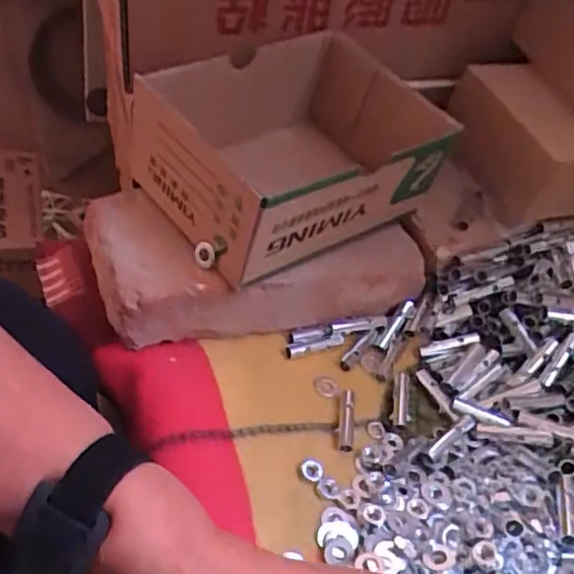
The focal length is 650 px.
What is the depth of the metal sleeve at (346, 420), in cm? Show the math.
Opposite edges: (346, 389), (345, 451)
True span ≈ 4.0 cm
Apparent span = √((346 − 345)² + (451 − 389)²) = 62 px
Depth = focal length × true span ÷ apparent span = 650 × 4.0 ÷ 62 = 41.9 cm
